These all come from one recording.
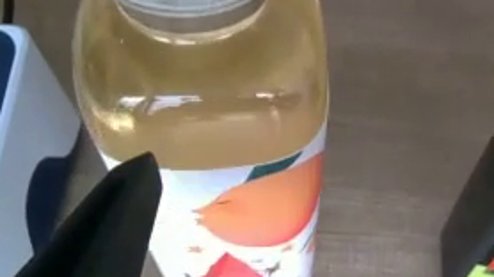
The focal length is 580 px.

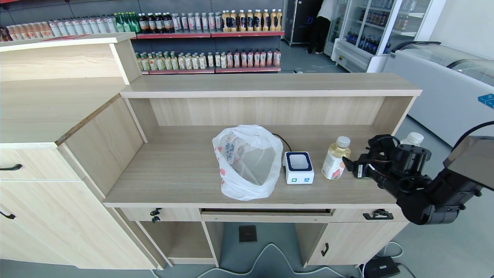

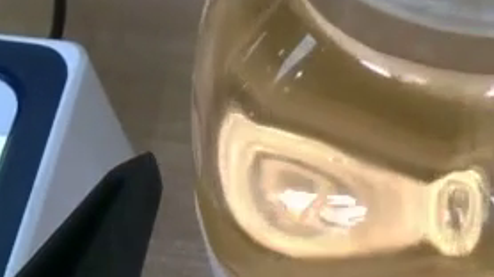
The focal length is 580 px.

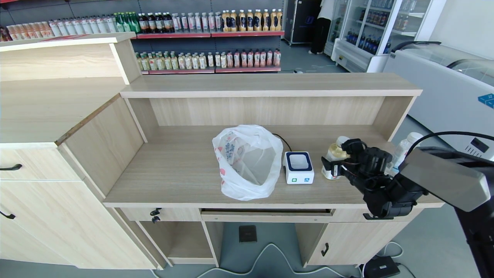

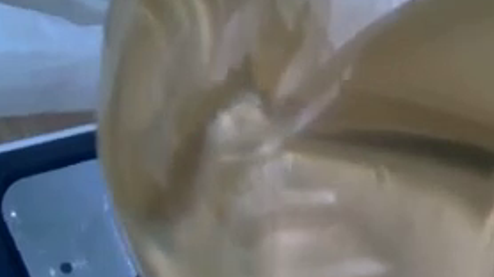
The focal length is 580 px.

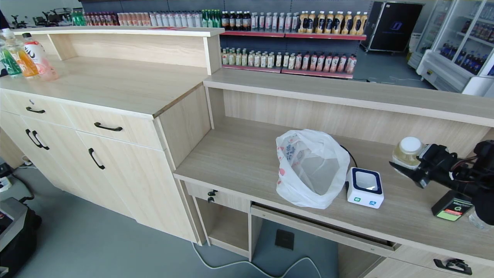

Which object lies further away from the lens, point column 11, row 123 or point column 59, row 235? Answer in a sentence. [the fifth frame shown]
Of point column 11, row 123 and point column 59, row 235, the one sitting further away is point column 11, row 123.
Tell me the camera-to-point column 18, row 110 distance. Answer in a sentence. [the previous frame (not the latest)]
In camera coordinates, point column 18, row 110 has a depth of 0.268 m.
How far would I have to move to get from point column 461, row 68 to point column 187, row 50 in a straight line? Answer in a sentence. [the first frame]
The vector from point column 461, row 68 to point column 187, row 50 has a length of 0.232 m.
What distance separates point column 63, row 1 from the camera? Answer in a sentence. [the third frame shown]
The distance from the camera to point column 63, row 1 is 0.286 m.
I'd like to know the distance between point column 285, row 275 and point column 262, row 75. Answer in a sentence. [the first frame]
As the crow flies, point column 285, row 275 to point column 262, row 75 is 0.099 m.
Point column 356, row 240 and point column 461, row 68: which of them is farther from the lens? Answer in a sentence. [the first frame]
Checking point column 356, row 240 against point column 461, row 68, the farther from the camera turns out to be point column 461, row 68.
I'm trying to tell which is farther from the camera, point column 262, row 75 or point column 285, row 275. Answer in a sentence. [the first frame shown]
Ranking point column 262, row 75 and point column 285, row 275 by depth, the farther comes out as point column 285, row 275.
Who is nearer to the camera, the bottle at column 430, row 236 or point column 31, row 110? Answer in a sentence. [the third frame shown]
Checking the bottle at column 430, row 236 against point column 31, row 110, the one with less depth is the bottle at column 430, row 236.
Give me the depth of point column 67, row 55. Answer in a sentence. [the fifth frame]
Along the camera's viewing axis, point column 67, row 55 is 0.242 m out.
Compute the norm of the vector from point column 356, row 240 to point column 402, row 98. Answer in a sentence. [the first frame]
Point column 402, row 98 lies at a distance from point column 356, row 240 of about 0.089 m.
